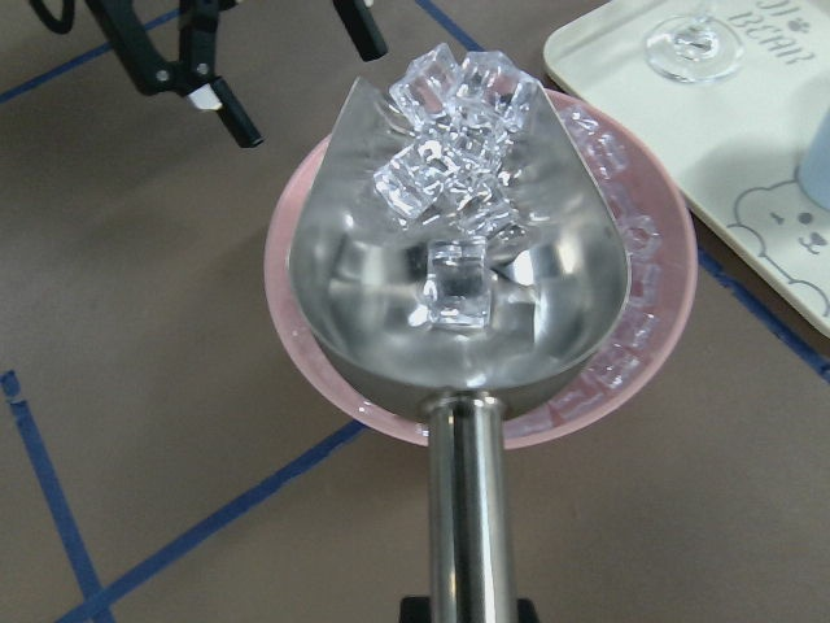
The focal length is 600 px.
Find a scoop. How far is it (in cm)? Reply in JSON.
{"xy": [355, 269], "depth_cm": 17.8}
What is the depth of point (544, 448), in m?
0.33
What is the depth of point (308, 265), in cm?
17.0
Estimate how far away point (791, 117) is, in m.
0.42
